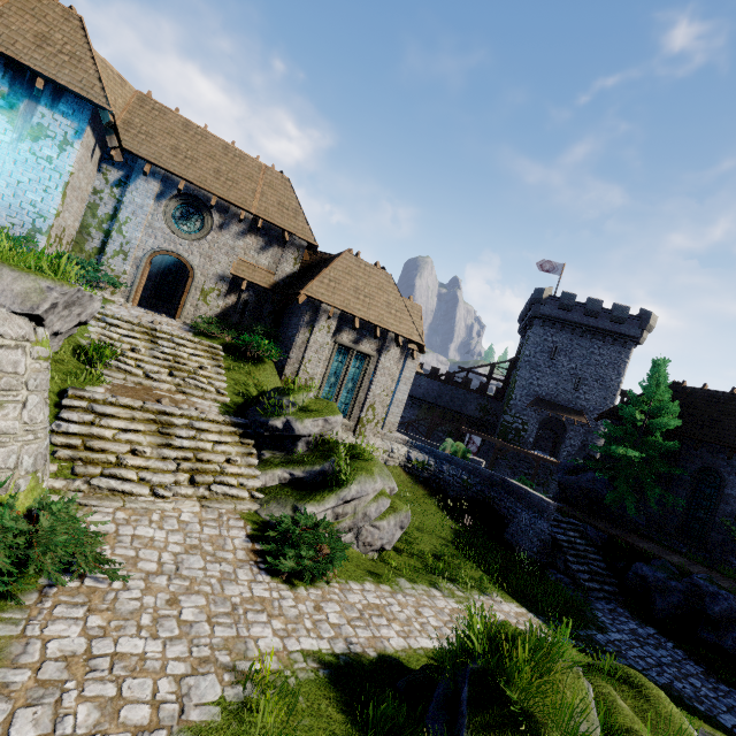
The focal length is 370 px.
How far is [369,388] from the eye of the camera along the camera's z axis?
60.9 feet

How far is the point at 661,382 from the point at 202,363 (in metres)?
23.0

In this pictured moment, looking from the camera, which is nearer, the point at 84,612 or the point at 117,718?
the point at 117,718

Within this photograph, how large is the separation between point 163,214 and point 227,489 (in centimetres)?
1301

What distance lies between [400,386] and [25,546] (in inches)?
753

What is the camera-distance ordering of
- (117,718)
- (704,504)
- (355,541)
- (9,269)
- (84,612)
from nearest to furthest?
(117,718) → (84,612) → (9,269) → (355,541) → (704,504)

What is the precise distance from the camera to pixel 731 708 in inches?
390

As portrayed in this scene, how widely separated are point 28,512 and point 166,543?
2375 millimetres

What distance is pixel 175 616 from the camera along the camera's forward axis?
5.80m

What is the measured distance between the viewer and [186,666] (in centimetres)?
505

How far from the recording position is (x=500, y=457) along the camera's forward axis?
3909cm

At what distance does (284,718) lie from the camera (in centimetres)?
488

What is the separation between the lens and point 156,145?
1571 cm

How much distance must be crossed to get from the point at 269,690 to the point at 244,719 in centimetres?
58

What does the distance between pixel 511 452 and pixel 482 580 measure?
2877cm

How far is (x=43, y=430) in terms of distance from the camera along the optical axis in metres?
6.25

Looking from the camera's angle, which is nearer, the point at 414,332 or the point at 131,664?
the point at 131,664

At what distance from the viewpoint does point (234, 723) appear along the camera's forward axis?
179 inches

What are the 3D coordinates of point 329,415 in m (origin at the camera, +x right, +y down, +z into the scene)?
(-1.30, 1.62, 12.45)

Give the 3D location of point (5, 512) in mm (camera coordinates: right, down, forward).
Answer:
(-4722, 1878, 4789)

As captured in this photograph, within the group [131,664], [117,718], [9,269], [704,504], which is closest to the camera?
[117,718]

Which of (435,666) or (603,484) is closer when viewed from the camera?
(435,666)

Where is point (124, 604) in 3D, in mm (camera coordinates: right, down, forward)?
(-3728, 3622, 5641)
